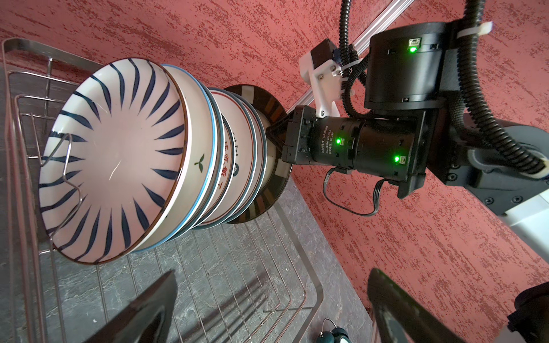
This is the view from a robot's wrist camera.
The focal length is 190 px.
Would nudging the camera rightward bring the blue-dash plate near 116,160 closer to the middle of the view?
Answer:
no
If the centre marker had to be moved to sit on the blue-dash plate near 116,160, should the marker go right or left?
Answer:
left
